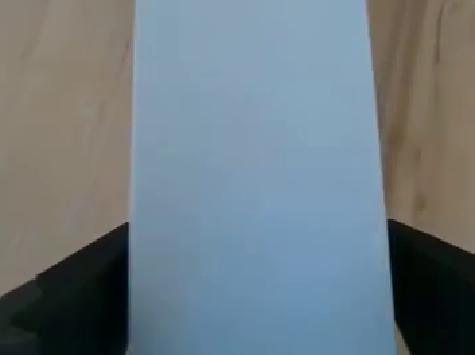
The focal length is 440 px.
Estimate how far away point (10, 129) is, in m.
0.136
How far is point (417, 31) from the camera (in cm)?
15.6
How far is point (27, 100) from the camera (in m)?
0.139
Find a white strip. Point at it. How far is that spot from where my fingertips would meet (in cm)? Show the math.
Where the fingertips would meet: at (265, 248), depth: about 10.9 cm
White strip: at (263, 296), depth: about 8.2 cm
Forward = object depth - fingertip depth = 8.2 - 10.9 = -2.7 cm
Right of the fingertips: about -0.3 cm
Down from the fingertips: about 0.4 cm
Total distance = sqrt(forward^2 + right^2 + down^2) = sqrt((-2.7)^2 + (-0.3)^2 + 0.4^2) = 2.7 cm
